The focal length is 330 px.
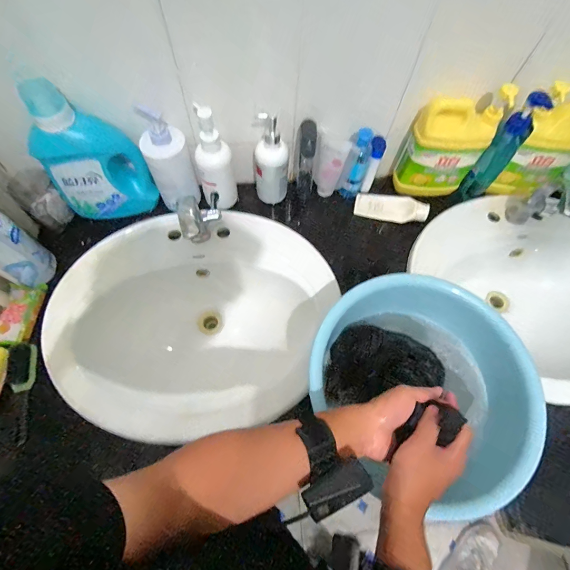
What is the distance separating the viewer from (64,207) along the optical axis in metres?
0.651

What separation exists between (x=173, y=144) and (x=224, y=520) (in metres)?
0.583

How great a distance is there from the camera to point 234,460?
1.133 ft

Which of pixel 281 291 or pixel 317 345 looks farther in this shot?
pixel 281 291

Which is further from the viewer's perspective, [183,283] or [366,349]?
[183,283]

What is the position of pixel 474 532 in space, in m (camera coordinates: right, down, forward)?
(0.635, 0.827, 1.100)

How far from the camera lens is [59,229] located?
67.0 cm

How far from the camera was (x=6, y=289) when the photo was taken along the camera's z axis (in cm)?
59.6

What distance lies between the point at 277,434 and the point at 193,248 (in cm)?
43.2

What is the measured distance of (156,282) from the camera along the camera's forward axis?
663 millimetres

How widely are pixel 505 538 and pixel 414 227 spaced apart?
3.846ft

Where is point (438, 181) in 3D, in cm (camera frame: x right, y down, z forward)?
(32.6, -22.1, 70.1)

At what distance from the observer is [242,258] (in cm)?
71.3

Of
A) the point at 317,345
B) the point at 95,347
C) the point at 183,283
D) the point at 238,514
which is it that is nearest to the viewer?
the point at 238,514

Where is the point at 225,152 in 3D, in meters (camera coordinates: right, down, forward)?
(-0.113, -0.251, 0.623)

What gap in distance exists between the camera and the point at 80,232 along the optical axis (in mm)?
703

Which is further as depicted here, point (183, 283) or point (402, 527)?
point (183, 283)

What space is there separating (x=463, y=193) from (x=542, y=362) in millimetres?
428

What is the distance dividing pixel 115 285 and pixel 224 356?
0.844 feet

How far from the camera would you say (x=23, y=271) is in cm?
58.3

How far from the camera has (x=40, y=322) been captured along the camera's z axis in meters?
0.596

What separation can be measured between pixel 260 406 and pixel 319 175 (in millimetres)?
490

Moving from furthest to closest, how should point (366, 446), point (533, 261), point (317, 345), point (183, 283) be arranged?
1. point (533, 261)
2. point (183, 283)
3. point (317, 345)
4. point (366, 446)
